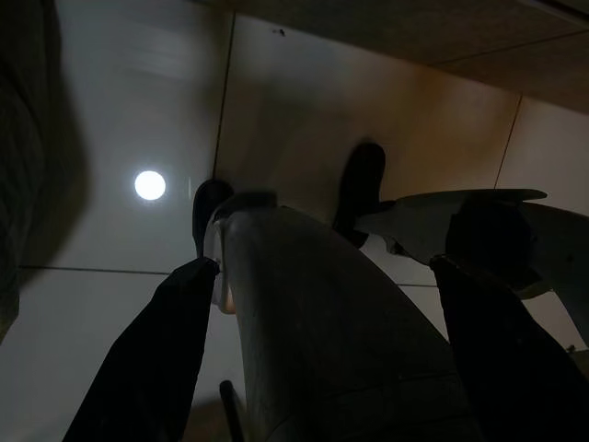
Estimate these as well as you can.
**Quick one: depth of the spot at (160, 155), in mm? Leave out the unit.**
537

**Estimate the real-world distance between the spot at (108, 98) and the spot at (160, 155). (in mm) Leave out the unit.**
97

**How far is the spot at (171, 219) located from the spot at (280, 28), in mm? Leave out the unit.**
322

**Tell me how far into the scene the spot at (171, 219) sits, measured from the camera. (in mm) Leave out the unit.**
566

